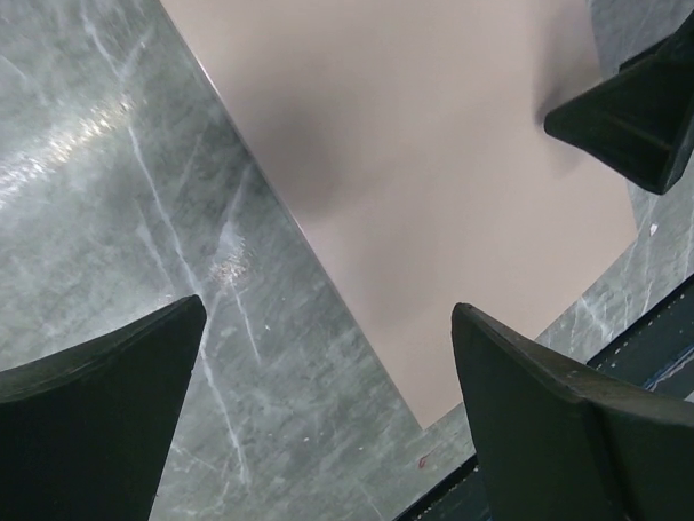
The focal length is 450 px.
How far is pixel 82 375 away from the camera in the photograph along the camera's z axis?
8.3 cm

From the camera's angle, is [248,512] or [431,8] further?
[248,512]

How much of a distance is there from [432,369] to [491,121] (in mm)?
171

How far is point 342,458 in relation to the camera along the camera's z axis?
0.32 m

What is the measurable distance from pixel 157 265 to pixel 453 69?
0.661 feet

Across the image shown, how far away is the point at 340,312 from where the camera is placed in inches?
11.22

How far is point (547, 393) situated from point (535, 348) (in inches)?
0.96

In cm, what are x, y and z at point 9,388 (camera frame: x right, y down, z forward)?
(-5.6, 2.1, 7.2)

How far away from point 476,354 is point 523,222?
0.703 feet

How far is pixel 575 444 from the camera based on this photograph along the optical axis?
0.07 m

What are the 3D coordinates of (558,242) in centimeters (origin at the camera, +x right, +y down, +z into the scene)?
(15.6, -1.3, 32.9)

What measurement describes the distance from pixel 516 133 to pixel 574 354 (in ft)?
0.66

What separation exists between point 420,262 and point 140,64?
7.49 inches

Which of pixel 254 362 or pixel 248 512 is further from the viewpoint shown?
pixel 248 512

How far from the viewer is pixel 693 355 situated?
1.410 ft

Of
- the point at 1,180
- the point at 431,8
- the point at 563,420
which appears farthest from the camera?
the point at 431,8

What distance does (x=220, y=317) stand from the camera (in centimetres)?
25.7

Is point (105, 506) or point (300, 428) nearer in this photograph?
point (105, 506)

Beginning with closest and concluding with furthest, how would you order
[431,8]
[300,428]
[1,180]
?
[1,180], [431,8], [300,428]

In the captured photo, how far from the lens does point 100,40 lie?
201mm

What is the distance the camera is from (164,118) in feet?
0.72

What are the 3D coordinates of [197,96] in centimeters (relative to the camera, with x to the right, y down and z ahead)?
(-7.5, -8.2, 22.2)

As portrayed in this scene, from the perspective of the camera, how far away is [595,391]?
0.08 metres
